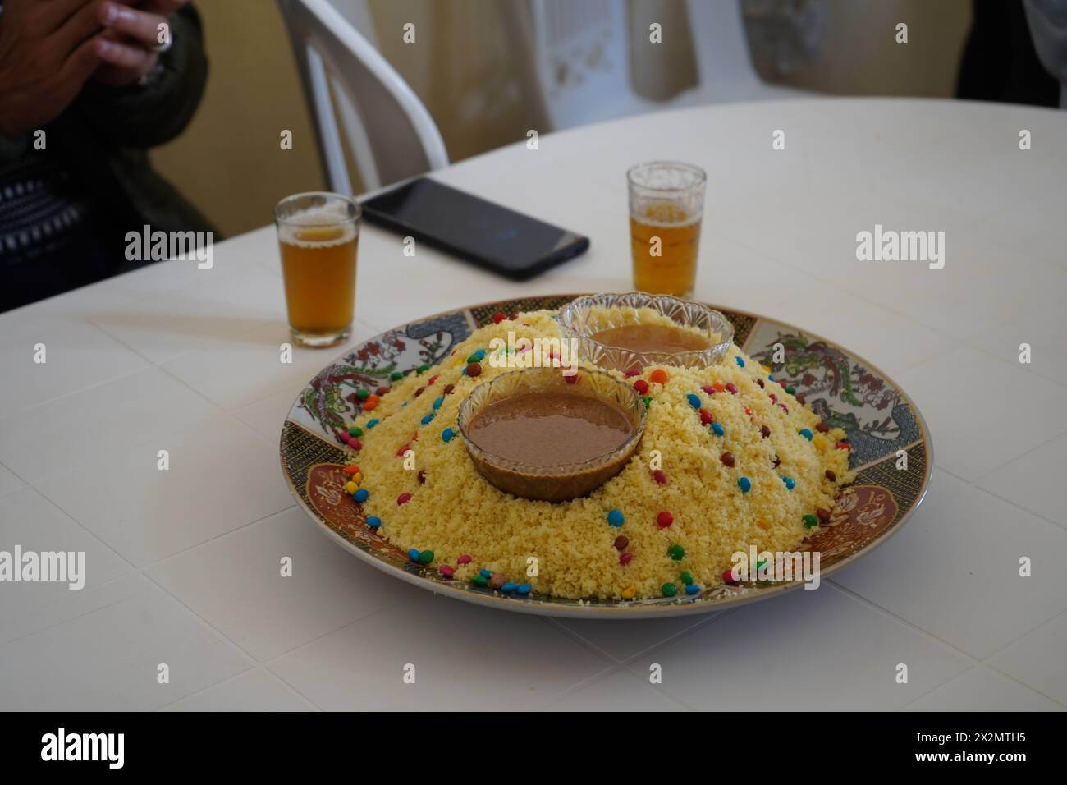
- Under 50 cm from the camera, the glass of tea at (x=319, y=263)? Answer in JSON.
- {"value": false}
